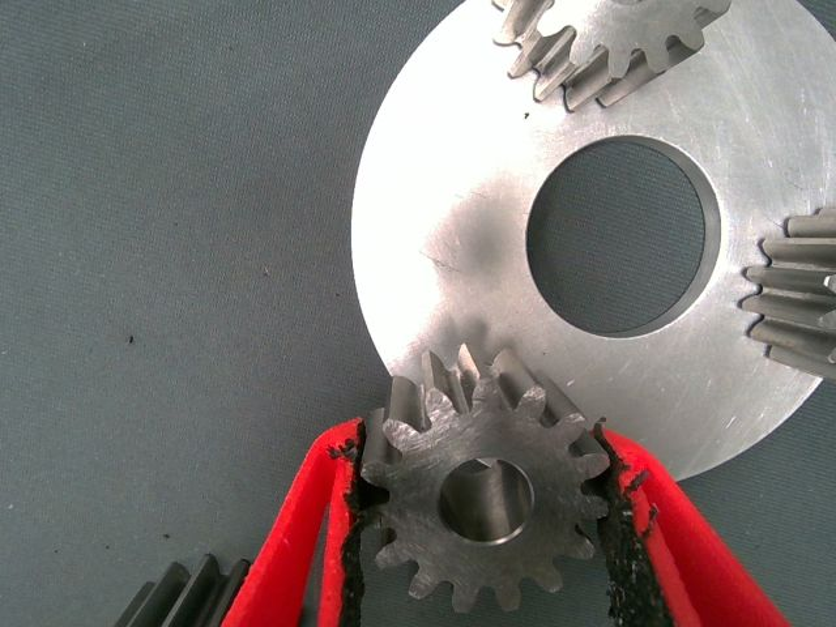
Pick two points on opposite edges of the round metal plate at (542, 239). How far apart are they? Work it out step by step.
Physical size ≈ 10.5 cm
Edges: (353, 239), (763, 239)
Apparent size = 763 - 353 = 410 px
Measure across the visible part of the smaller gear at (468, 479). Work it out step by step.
Physical size ≈ 3.5 cm
Edges: (364, 477), (582, 483)
Apparent size = √((582 - 364)² + (483 - 477)²) = 218 px
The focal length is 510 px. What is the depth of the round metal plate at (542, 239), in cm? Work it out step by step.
Depth = focal length · physical size / apparent size = 510 · 10.5 / 410 = 13.1 cm
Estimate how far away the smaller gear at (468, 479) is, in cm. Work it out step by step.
Depth = focal length · physical size / apparent size = 510 · 3.5 / 218 = 8.2 cm
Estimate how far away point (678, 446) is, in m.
0.140
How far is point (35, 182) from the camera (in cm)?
12.7
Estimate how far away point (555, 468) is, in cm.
8.1
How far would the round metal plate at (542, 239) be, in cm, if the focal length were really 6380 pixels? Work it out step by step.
Depth = focal length · physical size / apparent size = 6380 · 10.5 / 410 = 163.4 cm
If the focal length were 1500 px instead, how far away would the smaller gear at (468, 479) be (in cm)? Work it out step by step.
Depth = focal length · physical size / apparent size = 1500 · 3.5 / 218 = 24.1 cm
